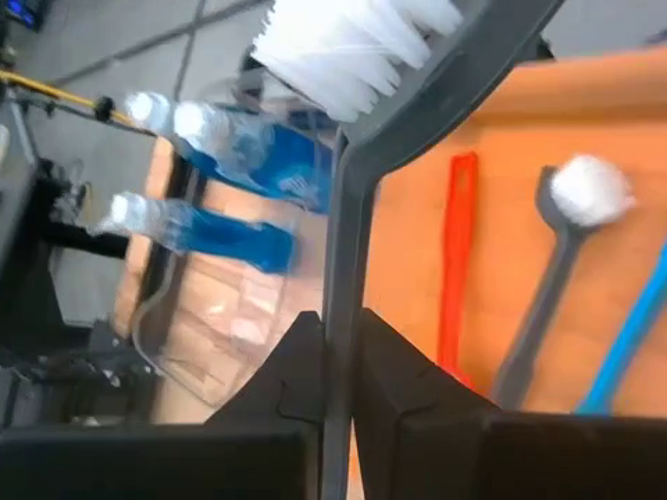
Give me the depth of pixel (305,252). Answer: approximately 43.2 cm
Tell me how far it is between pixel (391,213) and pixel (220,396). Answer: approximately 26.9 cm
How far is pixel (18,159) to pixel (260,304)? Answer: approximately 59.0 cm
